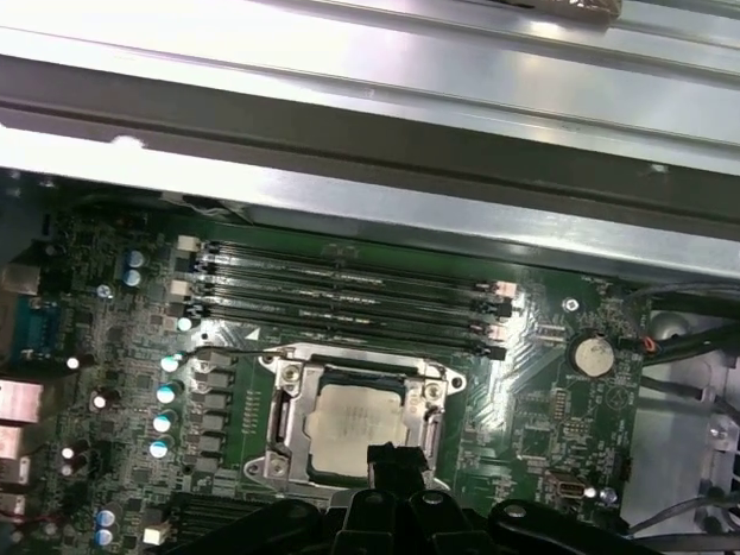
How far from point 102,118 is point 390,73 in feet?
0.67

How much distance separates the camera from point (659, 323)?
26.1 centimetres

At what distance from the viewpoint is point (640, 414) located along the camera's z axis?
26.0cm

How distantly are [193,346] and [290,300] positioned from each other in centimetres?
5.4

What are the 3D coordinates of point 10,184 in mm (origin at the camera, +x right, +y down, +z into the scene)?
(-125, -32, 160)

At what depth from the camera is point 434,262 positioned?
236 mm

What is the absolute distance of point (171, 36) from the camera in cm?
24.8

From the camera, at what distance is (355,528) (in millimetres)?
99

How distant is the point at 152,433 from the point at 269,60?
20.3 centimetres

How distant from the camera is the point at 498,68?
262 millimetres

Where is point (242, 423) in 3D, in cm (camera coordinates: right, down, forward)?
(-6.3, 7.3, 23.2)

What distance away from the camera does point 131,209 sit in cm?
22.7

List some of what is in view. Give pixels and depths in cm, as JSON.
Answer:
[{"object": "round coin battery", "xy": [593, 353], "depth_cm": 23.7}, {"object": "cpu", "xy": [358, 430], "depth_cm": 22.8}]

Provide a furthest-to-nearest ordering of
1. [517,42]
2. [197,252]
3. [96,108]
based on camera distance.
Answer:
[517,42]
[197,252]
[96,108]

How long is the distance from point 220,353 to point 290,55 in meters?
0.16

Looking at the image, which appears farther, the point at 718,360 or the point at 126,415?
the point at 718,360

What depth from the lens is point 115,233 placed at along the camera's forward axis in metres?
0.23

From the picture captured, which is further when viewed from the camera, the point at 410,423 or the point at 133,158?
the point at 410,423
